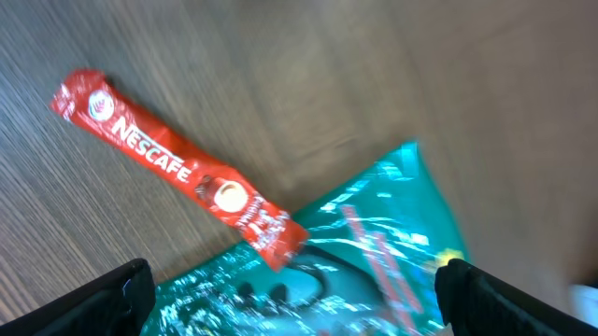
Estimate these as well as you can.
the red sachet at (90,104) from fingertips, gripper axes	left: 11 centimeters; up: 3 centimeters; forward: 8 centimeters
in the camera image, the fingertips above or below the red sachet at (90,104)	below
